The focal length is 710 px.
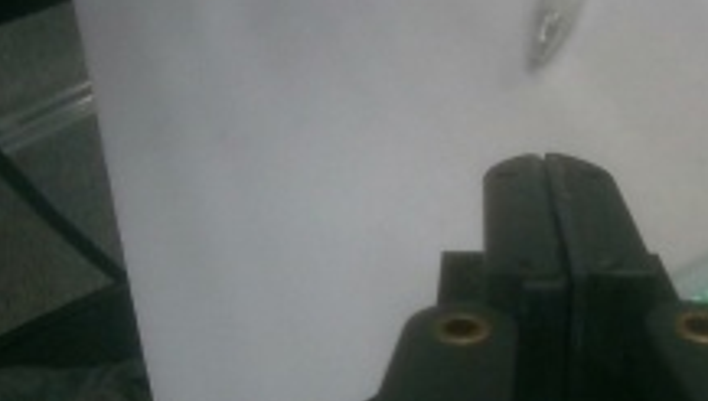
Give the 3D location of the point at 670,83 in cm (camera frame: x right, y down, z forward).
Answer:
(8.6, -3.2, 18.0)

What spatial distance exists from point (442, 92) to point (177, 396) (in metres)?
0.104

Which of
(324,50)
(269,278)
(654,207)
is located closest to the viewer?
(654,207)

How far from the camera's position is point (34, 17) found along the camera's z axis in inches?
58.37

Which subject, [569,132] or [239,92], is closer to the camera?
[569,132]

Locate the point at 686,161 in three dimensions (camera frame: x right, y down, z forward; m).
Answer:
(0.083, -0.010, 0.166)

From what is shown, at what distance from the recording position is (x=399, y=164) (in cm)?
19.4

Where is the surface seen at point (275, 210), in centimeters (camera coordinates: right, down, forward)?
(-2.0, 0.2, 19.9)

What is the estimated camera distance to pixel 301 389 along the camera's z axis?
0.548 ft

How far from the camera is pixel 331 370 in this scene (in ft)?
0.549

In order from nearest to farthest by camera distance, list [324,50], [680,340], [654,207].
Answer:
1. [680,340]
2. [654,207]
3. [324,50]

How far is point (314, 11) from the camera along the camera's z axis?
0.793 feet

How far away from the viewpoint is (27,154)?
1.261m

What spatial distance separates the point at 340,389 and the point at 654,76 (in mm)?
115

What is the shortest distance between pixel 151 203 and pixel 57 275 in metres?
0.963

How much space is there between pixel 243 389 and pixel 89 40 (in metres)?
0.156

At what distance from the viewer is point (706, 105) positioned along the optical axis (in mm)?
172

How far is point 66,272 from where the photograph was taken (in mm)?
1099

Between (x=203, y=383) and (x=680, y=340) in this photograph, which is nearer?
(x=680, y=340)

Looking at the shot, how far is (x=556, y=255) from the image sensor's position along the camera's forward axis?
0.076m

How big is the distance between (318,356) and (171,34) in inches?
5.50

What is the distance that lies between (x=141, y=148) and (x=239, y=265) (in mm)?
60

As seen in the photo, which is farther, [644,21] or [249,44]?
[249,44]
